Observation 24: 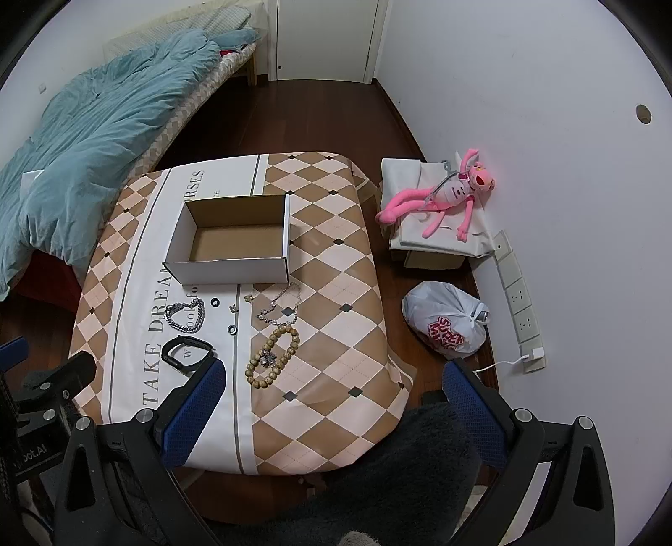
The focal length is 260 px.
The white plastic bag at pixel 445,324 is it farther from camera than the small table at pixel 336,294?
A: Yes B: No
A
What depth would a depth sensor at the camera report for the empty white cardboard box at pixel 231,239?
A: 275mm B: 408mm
B
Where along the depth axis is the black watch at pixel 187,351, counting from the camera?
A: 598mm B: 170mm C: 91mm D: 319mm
D
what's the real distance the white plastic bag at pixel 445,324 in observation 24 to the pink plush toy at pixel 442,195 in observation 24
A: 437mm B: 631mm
A
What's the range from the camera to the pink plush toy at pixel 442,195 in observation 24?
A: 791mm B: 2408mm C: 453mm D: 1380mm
A
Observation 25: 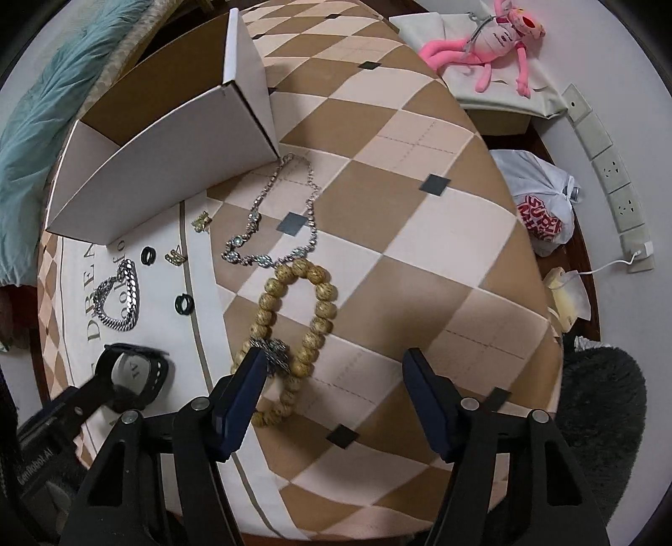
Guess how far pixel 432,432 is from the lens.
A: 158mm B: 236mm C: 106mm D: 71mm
D
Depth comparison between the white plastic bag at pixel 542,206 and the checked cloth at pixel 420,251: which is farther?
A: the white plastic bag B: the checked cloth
A
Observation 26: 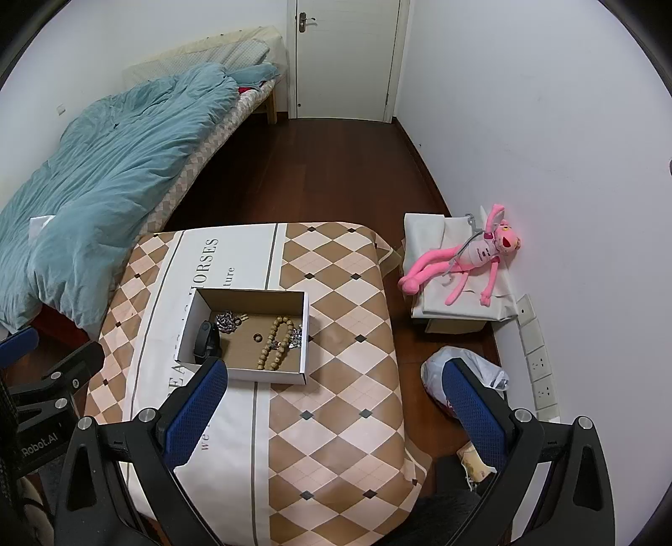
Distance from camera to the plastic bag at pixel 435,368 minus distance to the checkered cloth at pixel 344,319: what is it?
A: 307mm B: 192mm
A
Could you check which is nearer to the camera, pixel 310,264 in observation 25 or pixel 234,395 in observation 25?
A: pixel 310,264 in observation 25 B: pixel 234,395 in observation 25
B
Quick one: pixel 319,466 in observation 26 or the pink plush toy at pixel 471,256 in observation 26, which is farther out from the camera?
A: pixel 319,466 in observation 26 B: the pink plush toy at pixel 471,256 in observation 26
B
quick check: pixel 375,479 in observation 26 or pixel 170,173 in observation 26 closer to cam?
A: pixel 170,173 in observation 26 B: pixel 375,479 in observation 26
B
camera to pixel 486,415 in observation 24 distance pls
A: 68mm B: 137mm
A
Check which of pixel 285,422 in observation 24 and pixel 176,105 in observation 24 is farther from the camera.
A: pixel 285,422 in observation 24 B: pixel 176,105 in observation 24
B
